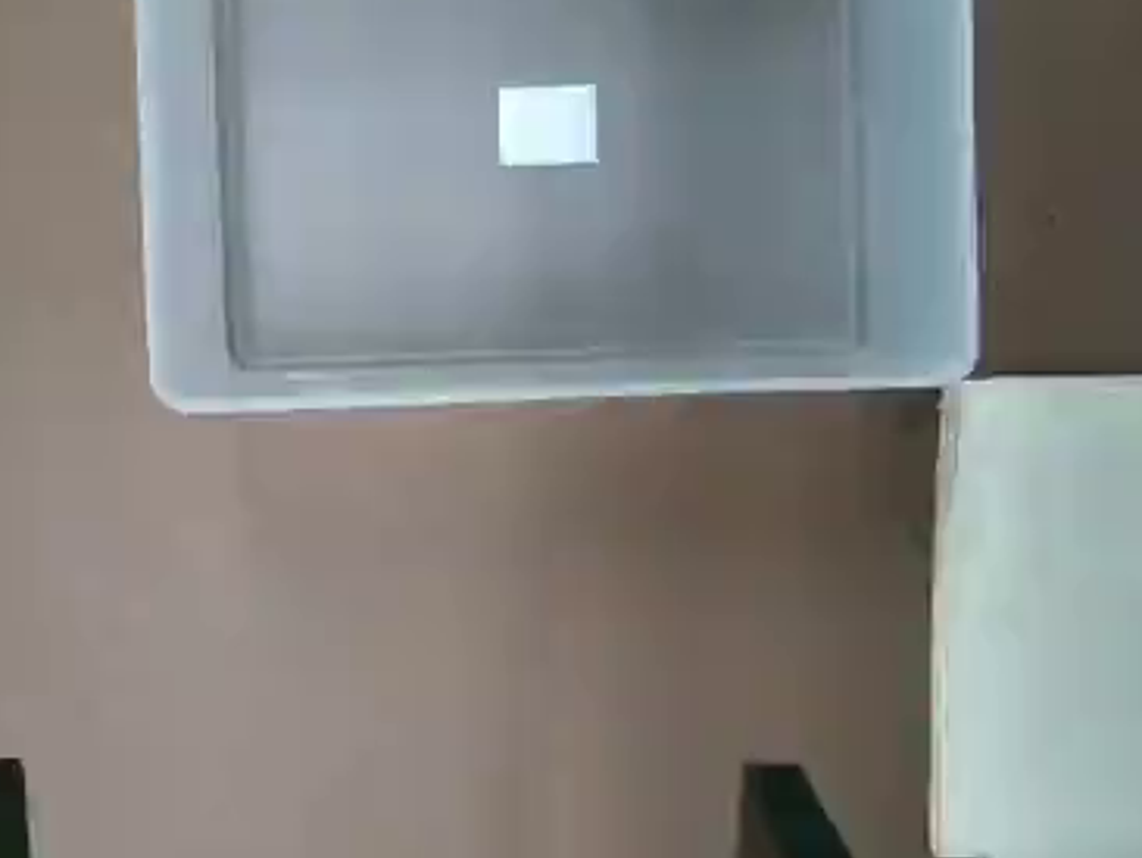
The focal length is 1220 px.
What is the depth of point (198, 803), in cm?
58.1
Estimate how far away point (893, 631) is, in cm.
57.6
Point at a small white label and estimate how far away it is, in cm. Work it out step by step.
Pixel: (544, 120)
Edge pixels: (500, 124), (594, 124)
Size in pixels = 594 - 500 = 94 px
True size ~ 4.4 cm
Depth = focal length * true size / size in pixels = 1220 * 4.4 / 94 = 57.1 cm
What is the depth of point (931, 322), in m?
0.50
